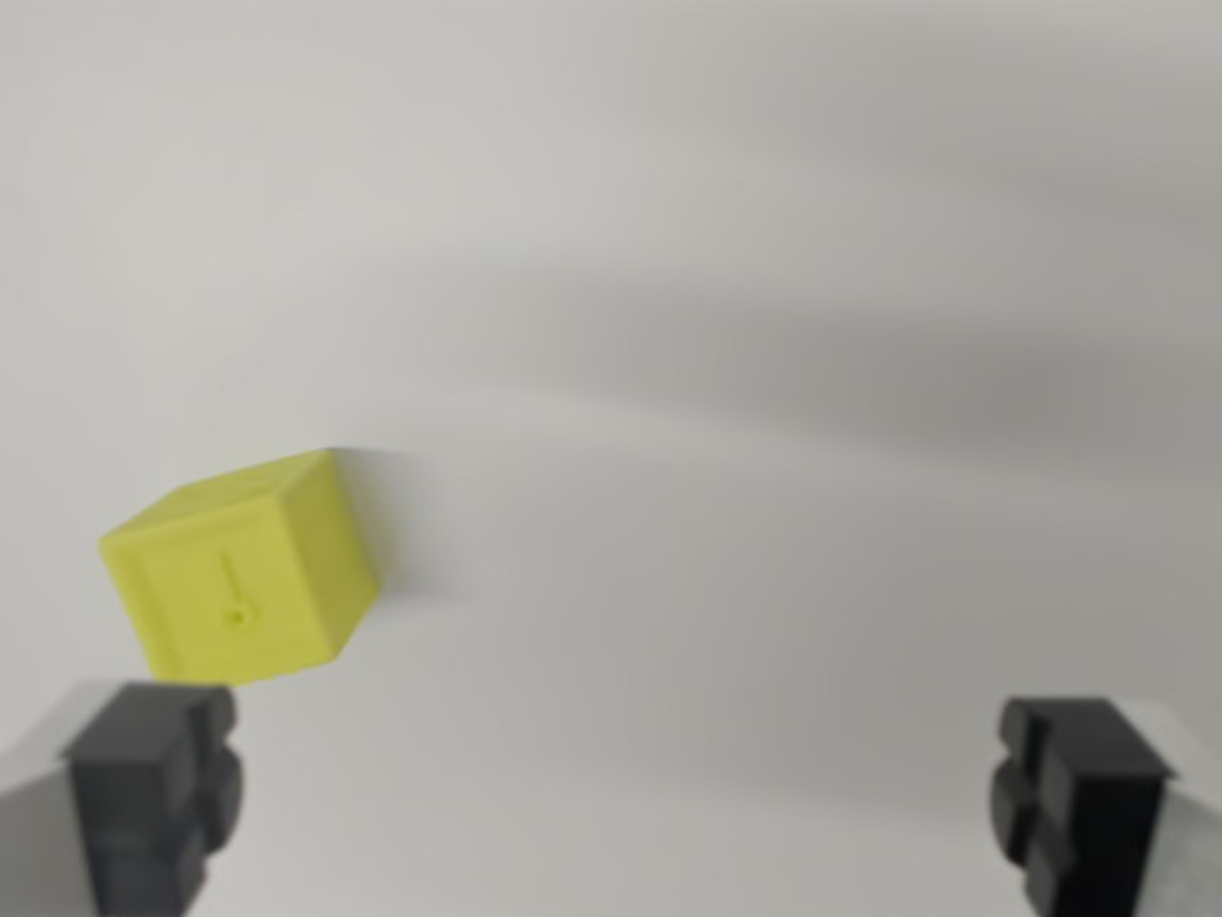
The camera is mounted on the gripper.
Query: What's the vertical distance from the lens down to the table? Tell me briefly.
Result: The camera is 12.3 inches above the table.
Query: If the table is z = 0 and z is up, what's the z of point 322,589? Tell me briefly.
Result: Measured up from the table, point 322,589 is at 1.7 inches.
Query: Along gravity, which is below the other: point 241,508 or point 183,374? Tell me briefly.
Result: Of point 241,508 and point 183,374, point 183,374 is lower.
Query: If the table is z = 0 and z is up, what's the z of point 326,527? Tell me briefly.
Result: Relative to the table, the height of point 326,527 is 0.9 inches.
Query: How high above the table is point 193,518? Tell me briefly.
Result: Measured up from the table, point 193,518 is at 1.8 inches.
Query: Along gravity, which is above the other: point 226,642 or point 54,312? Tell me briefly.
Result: Of point 226,642 and point 54,312, point 226,642 is higher.
